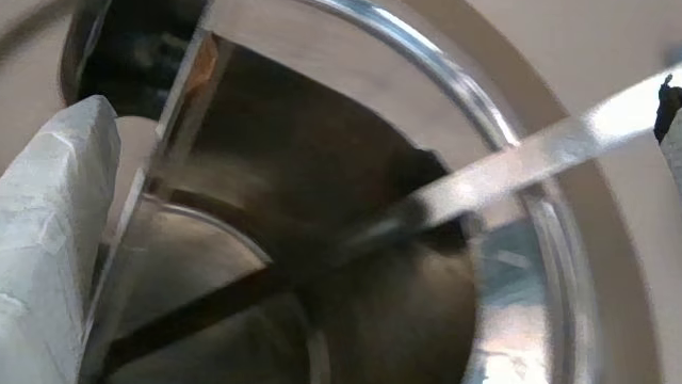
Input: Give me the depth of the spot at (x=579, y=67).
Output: It's roughly 0.327 meters from the lens.
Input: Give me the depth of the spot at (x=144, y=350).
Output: It's roughly 0.195 meters from the lens.
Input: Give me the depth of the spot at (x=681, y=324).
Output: It's roughly 0.300 meters from the lens.
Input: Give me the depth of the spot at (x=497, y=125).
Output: It's roughly 0.278 meters from the lens.
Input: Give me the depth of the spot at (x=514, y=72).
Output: It's roughly 0.296 meters from the lens.
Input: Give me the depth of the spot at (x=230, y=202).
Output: It's roughly 0.224 meters from the lens.
